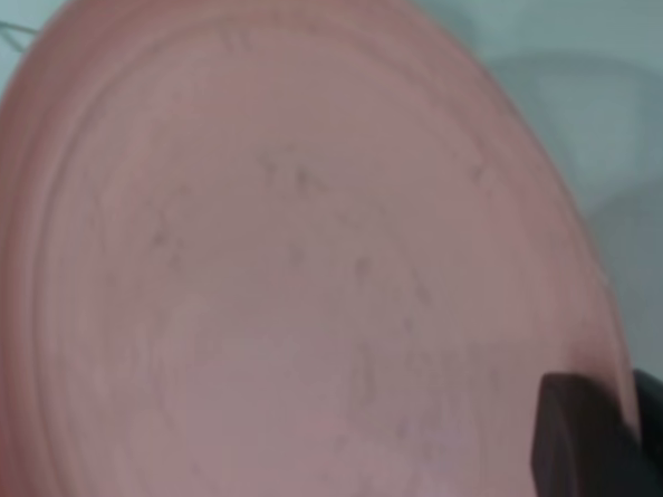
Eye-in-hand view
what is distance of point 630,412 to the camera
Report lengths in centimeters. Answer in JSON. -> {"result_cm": 12}
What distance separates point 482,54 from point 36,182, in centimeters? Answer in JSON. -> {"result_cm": 16}
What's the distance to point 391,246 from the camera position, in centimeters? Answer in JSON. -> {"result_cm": 15}
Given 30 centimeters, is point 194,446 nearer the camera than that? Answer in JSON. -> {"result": true}
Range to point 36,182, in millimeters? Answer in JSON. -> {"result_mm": 208}
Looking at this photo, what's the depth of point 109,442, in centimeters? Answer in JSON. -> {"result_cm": 20}
